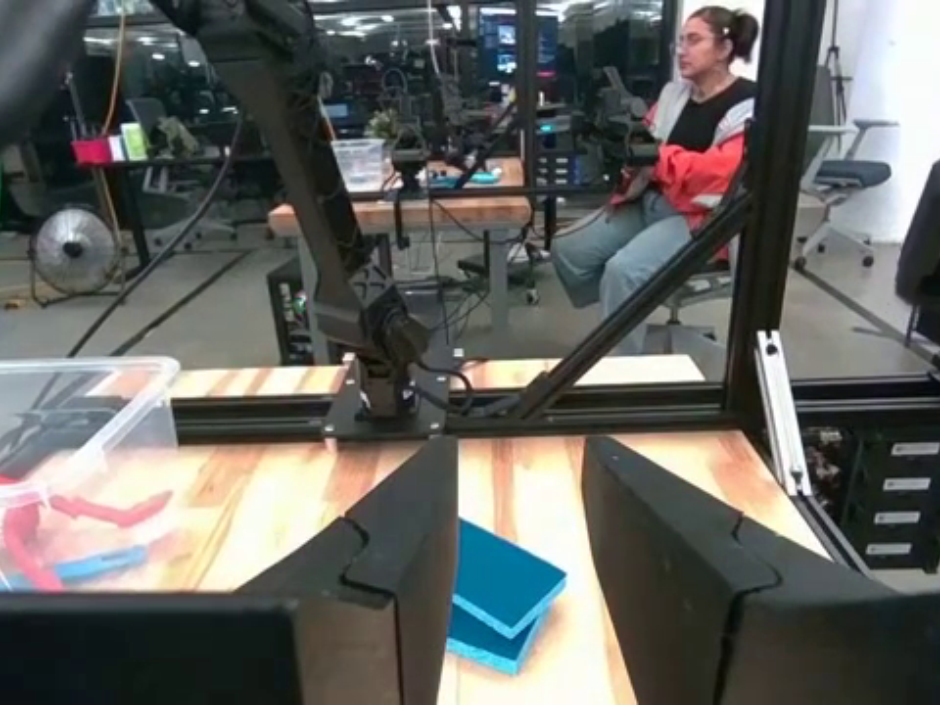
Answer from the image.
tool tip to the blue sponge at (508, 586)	34.2 cm
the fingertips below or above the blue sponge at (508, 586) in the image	above
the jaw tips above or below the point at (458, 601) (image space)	above
